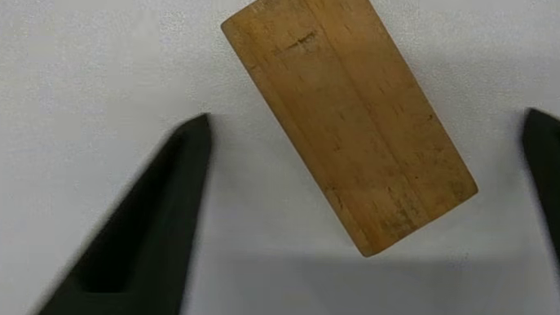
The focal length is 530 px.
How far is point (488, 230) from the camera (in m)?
0.146
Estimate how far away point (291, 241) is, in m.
0.145
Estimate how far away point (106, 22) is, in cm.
13.9
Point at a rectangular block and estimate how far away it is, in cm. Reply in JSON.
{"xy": [349, 102], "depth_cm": 12.7}
